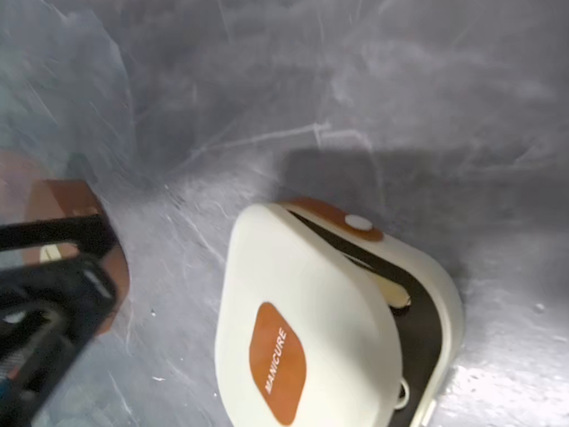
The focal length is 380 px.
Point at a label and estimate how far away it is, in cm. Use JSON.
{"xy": [275, 352], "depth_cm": 14.0}
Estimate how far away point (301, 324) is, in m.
0.128
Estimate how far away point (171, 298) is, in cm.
26.0
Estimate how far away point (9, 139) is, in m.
0.370
